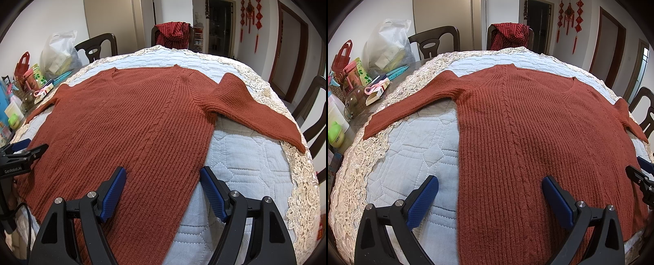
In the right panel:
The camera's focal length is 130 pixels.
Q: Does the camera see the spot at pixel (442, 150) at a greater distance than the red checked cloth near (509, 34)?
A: No
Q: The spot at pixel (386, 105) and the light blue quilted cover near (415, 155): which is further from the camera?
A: The spot at pixel (386, 105)
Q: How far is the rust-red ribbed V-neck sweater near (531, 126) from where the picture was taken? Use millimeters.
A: 144 mm
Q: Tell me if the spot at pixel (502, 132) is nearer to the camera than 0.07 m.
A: No
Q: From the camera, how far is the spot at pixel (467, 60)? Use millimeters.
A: 357 mm
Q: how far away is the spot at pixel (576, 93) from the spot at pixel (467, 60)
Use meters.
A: 0.345 m
